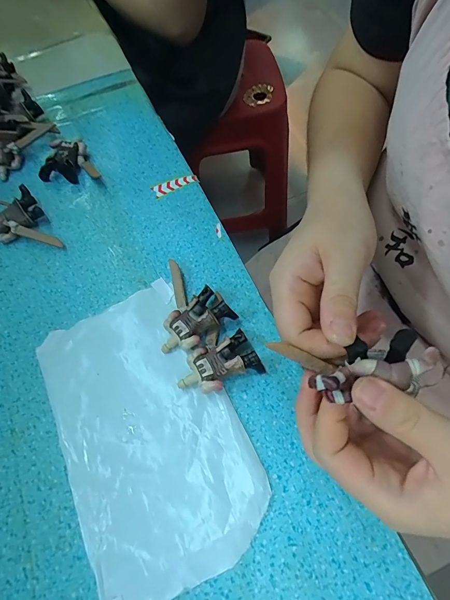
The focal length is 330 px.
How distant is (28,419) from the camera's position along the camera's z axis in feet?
0.79

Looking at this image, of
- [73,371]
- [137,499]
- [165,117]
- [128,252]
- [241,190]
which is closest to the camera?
[137,499]

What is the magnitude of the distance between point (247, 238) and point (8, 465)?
90.1cm

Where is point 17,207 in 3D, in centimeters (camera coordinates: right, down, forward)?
(-19.1, -8.5, 30.4)

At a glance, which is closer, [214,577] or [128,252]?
[214,577]

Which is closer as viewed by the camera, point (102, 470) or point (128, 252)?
point (102, 470)

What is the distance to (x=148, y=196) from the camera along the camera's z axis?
1.083 ft

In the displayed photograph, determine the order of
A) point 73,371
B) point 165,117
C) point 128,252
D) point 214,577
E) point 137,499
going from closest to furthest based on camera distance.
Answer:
point 214,577 → point 137,499 → point 73,371 → point 128,252 → point 165,117

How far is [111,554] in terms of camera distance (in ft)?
0.66

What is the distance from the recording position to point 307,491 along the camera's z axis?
21.4 centimetres

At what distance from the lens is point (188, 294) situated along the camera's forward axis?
28.2cm

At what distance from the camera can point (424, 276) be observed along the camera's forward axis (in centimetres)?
25.7

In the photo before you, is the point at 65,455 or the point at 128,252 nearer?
the point at 65,455

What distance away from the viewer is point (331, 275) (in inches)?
7.42

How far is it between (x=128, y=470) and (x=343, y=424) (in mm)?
148

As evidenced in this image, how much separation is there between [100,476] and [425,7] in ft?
1.22

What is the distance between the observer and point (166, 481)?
22.0cm

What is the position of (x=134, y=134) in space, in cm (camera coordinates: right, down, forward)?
(-10.1, -18.3, 36.5)

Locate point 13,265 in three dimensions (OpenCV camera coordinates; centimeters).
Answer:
(-19.1, -3.1, 29.9)

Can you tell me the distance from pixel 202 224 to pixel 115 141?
0.15 metres

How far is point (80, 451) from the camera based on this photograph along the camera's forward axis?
230 mm

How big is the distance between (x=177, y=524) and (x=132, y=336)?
0.13 m

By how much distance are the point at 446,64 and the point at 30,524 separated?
37.4 cm
